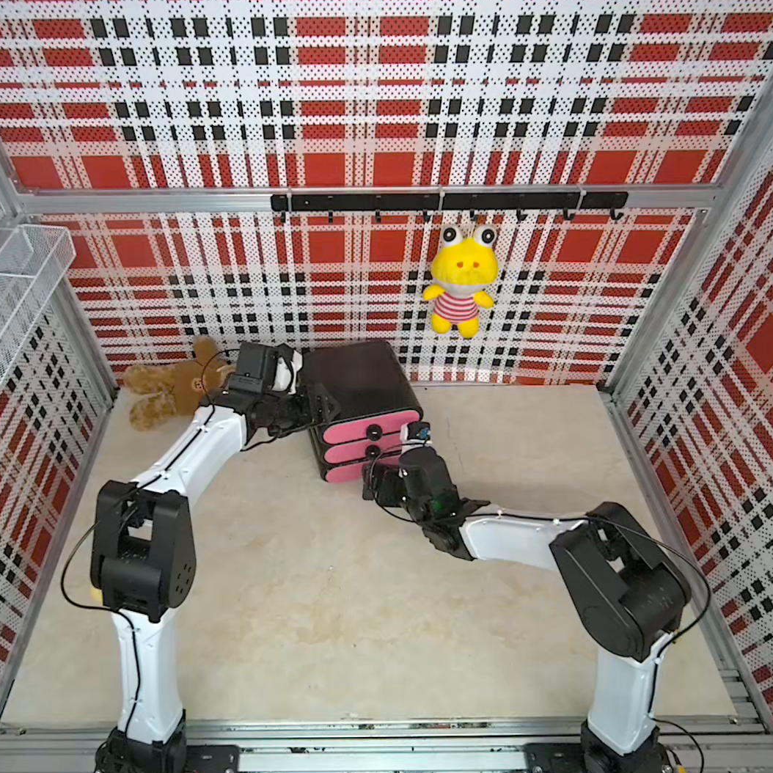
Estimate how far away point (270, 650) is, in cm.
87.2
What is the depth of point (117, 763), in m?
0.663
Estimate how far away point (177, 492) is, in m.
0.563
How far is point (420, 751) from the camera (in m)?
0.781
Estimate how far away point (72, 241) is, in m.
0.915
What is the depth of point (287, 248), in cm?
101.7
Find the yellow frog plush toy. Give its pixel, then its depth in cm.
(463, 264), 93.7 cm
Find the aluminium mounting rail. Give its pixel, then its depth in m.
(386, 768), 0.764 m
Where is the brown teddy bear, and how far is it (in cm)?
(164, 392), 114.8 cm
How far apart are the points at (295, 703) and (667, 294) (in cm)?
101.2
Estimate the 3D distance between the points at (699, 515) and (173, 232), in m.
1.110
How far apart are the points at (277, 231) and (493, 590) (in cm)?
75.3
